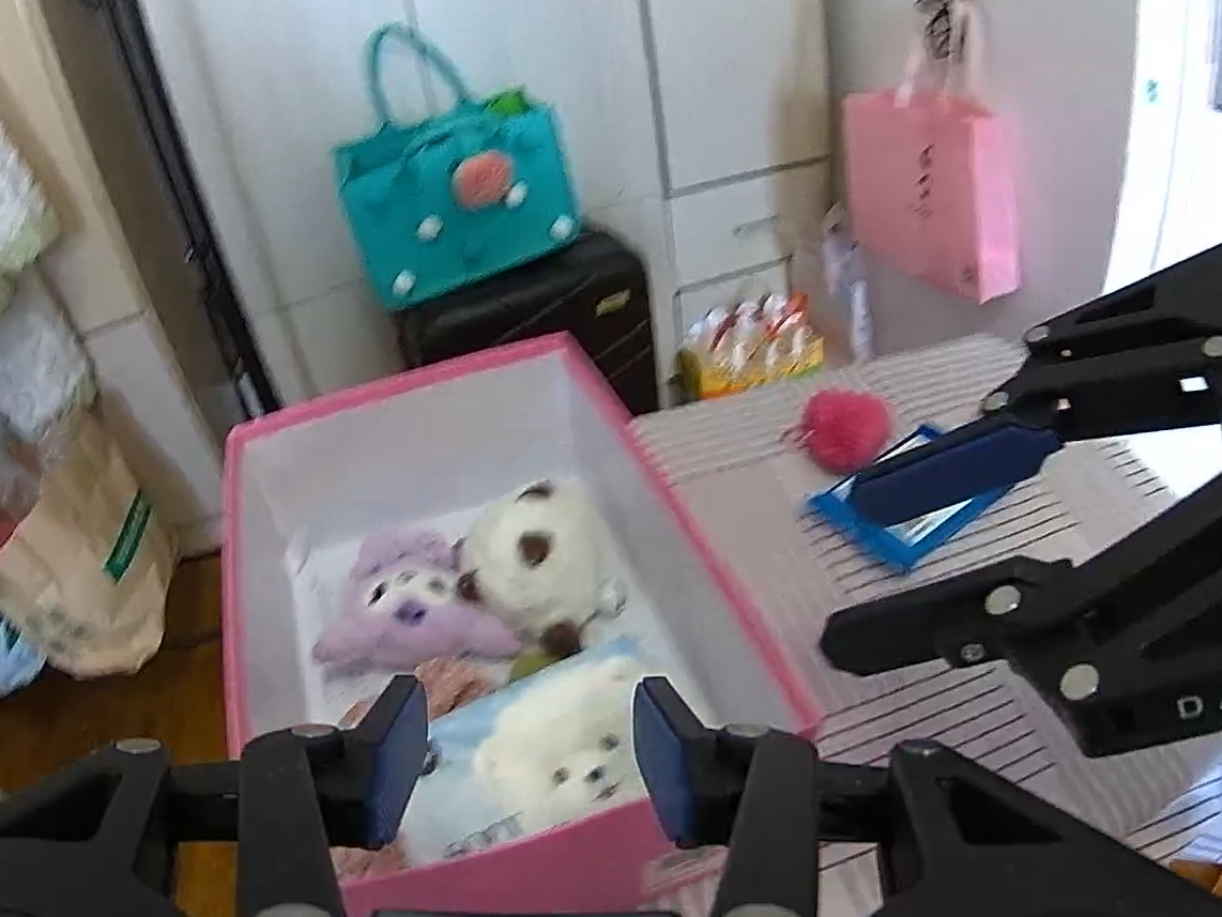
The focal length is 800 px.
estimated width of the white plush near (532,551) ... 7.9 centimeters
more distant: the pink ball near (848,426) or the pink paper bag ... the pink paper bag
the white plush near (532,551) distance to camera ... 40.3 centimeters
